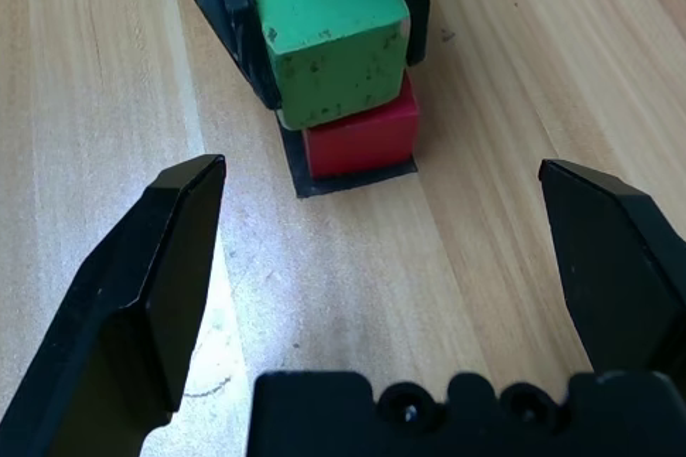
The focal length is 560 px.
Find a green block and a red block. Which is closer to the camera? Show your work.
Green block: pixel (323, 23), depth ≈ 16.2 cm
Red block: pixel (367, 132), depth ≈ 20.2 cm
Depths: 16.2 < 20.2
Closer to the camera: green block
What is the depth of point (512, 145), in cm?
22.6
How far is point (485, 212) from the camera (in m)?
0.22
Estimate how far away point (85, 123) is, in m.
0.23
